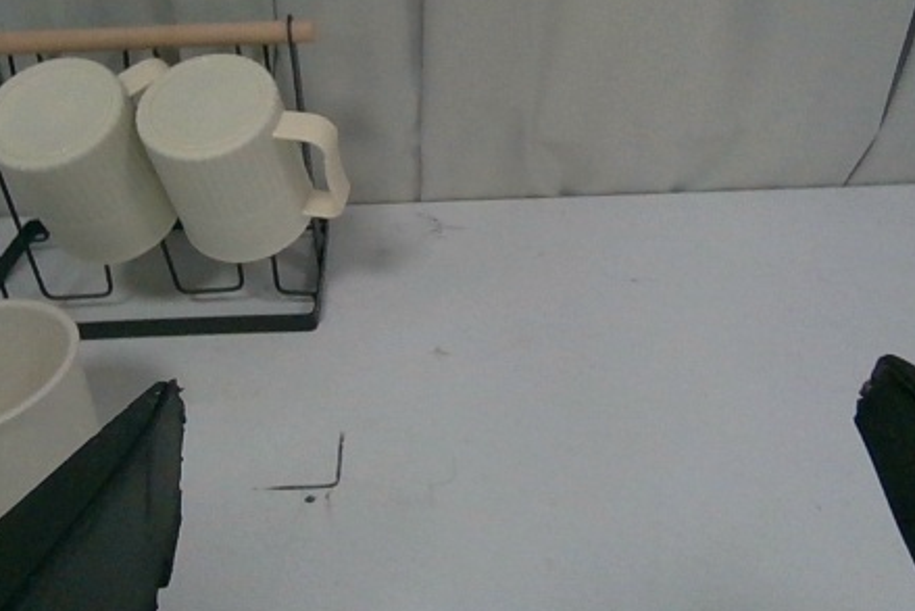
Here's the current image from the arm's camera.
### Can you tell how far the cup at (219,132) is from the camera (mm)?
422

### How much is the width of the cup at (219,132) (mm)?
89

